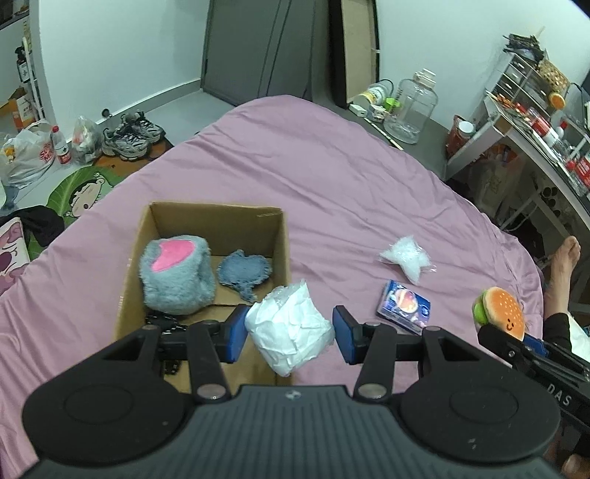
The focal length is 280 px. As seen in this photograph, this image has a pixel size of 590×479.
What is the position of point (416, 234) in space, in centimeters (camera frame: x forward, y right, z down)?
(43.8, 21.4, -2.0)

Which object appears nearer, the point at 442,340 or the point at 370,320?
the point at 442,340

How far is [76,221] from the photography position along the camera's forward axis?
0.316 metres

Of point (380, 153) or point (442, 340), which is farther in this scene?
point (380, 153)

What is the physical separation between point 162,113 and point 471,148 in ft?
4.528

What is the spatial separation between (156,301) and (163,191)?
0.206 metres

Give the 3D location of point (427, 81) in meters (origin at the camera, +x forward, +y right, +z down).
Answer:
(0.554, 0.350, -0.426)

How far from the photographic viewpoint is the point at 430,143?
729 mm

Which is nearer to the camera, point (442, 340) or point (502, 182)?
point (442, 340)

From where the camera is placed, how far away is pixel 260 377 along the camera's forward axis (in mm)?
266

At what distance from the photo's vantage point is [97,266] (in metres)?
0.289

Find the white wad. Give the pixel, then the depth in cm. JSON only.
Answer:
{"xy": [291, 327], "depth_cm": 12.2}

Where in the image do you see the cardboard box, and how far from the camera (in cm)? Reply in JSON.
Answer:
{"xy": [207, 220], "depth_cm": 28.6}

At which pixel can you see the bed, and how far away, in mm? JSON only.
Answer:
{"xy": [332, 165], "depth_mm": 481}

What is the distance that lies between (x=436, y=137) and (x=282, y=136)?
58.6 centimetres

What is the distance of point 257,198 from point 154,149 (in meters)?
0.886

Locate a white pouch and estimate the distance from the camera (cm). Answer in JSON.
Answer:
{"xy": [405, 255], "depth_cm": 36.7}

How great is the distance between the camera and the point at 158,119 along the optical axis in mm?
1166

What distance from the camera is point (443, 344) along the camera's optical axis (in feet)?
0.273

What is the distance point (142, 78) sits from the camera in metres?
1.016

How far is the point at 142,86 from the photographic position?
1053 millimetres
